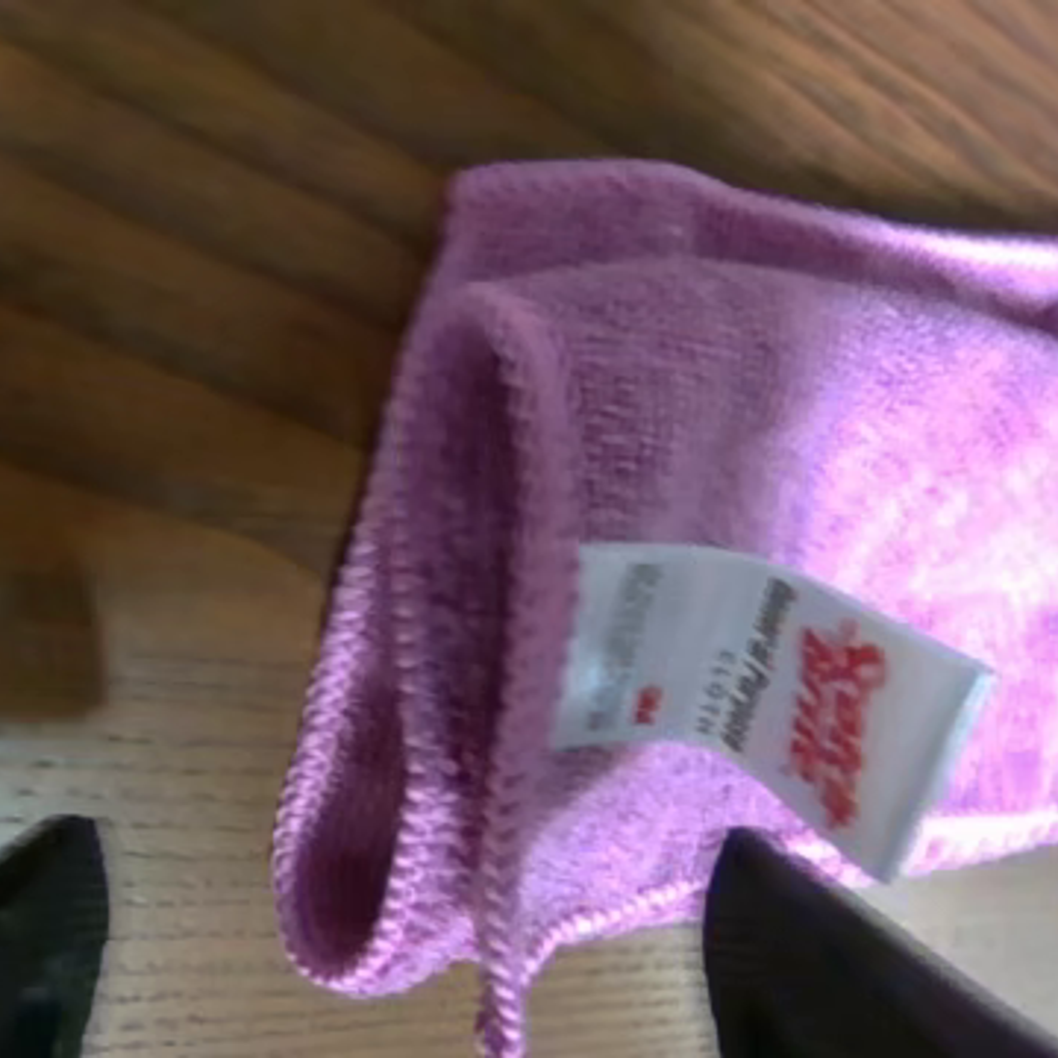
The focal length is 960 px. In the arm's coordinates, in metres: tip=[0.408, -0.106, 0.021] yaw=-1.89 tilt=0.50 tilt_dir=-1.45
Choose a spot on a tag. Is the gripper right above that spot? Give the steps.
Tag: pixel (850, 736)
Where the gripper would land: (336, 803)
Offset right in the picture ≈ 0.035 m
Offset up in the picture ≈ 0.018 m
Picture right, in the arm's axes = (cos(yaw), sin(yaw)) = (cos(-1.89), sin(-1.89)) = (-0.314, -0.949)
Picture up, in the arm's axes = (-sin(yaw), cos(yaw)) = (0.949, -0.314)
Move = offset right * picture right + offset up * picture up = 0.035 * (-0.314, -0.949) + 0.018 * (0.949, -0.314) = (0.006, -0.039) m
New position = tip + move = (0.408, -0.106) + (0.006, -0.039) = (0.414, -0.145) m
Length of the move = sqrt(0.006^2 + (-0.039)^2) = 0.039 m
Lined up (within 0.02 m)? 0.039 >= 0.02, so no
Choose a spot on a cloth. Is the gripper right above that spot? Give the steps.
Cloth: pixel (994, 427)
Where the gripper would land: (336, 803)
Offset right in the picture ≈ 0.097 m
Offset up in the picture ≈ 0.038 m
Picture right, in the arm's axes = (cos(yaw), sin(yaw)) = (cos(-1.89), sin(-1.89)) = (-0.314, -0.949)
Picture up, in the arm's axes = (-sin(yaw), cos(yaw)) = (0.949, -0.314)
Move = offset right * picture right + offset up * picture up = 0.097 * (-0.314, -0.949) + 0.038 * (0.949, -0.314) = (0.006, -0.104) m
New position = tip + move = (0.408, -0.106) + (0.006, -0.104) = (0.414, -0.210) m
Length of the move = sqrt(0.006^2 + (-0.104)^2) = 0.104 m
Lined up (within 0.02 m)? 0.104 >= 0.02, so no
